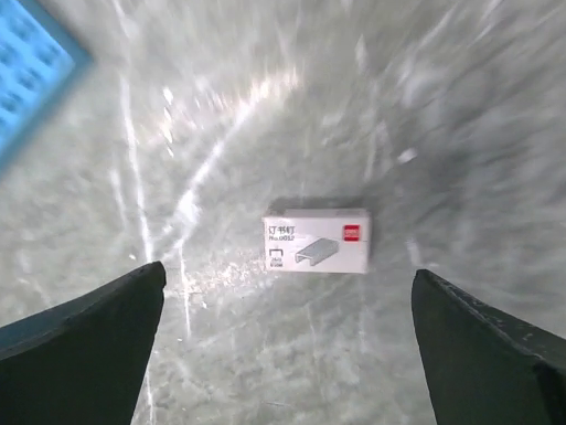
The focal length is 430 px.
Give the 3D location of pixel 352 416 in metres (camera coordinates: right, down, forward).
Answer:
(0.043, 0.127, 0.261)

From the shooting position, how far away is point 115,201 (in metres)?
0.249

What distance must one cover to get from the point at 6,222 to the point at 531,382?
0.932 feet

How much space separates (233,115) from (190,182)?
4.4cm

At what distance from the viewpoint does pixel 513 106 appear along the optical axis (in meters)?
0.208

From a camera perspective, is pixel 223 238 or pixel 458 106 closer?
pixel 458 106

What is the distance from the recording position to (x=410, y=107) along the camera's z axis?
215 millimetres

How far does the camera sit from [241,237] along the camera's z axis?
9.60 inches

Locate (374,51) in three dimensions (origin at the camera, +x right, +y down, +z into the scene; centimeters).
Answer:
(4.5, -7.9, 21.1)

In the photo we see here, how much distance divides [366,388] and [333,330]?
4.3 centimetres

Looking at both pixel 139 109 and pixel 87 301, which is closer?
pixel 87 301

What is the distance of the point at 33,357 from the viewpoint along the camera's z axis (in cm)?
8.0

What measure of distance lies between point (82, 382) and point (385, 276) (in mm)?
174

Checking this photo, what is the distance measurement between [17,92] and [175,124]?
0.255 ft

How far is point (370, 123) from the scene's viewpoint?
22.0cm

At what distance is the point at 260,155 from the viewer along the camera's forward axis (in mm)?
231

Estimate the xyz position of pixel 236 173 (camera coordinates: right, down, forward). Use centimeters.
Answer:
(-2.5, -2.1, 23.6)

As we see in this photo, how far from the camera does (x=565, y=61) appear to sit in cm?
20.0

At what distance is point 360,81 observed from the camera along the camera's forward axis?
216 mm

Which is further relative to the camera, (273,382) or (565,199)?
(273,382)

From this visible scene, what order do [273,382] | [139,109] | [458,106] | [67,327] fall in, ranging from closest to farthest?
1. [67,327]
2. [458,106]
3. [139,109]
4. [273,382]

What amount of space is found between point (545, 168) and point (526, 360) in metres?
0.175

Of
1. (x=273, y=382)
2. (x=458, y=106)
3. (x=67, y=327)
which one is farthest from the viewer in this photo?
(x=273, y=382)
